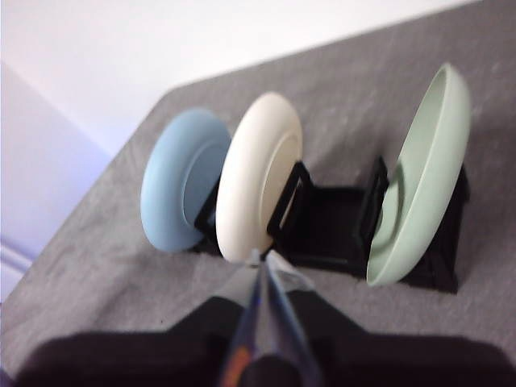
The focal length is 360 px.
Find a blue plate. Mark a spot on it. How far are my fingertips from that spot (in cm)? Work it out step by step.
Where the fingertips would meet: pixel (264, 262), depth ≈ 13.4 cm
Blue plate: pixel (187, 157), depth ≈ 43.1 cm
Ahead = object depth - fingertip depth = 43.1 - 13.4 = 29.7 cm
Right of the fingertips ≈ -9.1 cm
Down from the fingertips ≈ -6.7 cm
Distance = √(ahead² + right² + down²) = √(29.7² + (-9.1)² + (-6.7)²) = 31.8 cm
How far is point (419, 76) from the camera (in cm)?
54.8
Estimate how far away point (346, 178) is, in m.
0.496
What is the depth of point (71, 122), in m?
1.447
